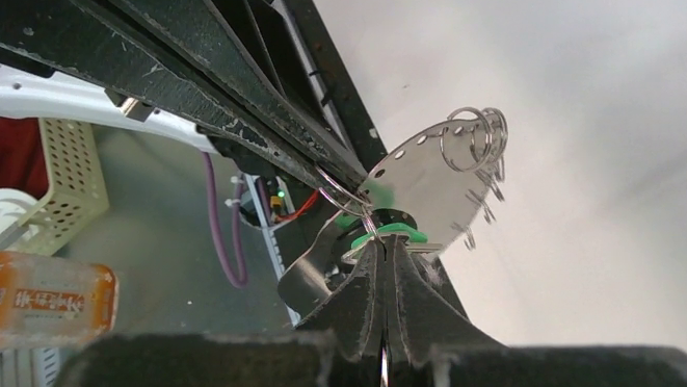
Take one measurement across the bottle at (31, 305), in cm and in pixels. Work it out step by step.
True span ≈ 9.4 cm
Edges: (31, 255), (31, 346)
Apparent span = 346 - 255 = 91 px
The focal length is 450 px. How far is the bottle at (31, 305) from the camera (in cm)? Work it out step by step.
Distance = focal length · true span / apparent span = 450 · 9.4 / 91 = 46.5 cm
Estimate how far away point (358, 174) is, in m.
0.14
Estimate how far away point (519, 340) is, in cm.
37.8
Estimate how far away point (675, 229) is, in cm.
35.5
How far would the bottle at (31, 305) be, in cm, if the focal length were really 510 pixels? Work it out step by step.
Distance = focal length · true span / apparent span = 510 · 9.4 / 91 = 52.7 cm
